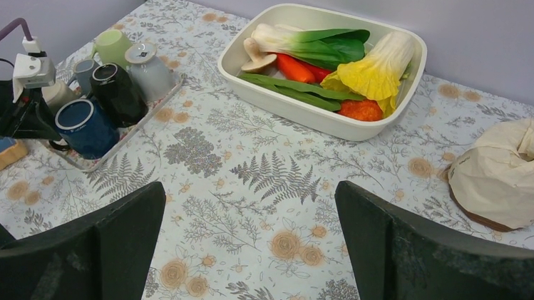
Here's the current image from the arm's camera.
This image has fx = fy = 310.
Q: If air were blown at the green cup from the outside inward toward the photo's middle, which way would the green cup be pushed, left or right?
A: right
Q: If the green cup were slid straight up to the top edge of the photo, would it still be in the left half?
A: yes
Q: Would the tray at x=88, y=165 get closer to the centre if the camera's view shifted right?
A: no
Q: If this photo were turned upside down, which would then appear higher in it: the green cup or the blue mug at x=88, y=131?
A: the blue mug
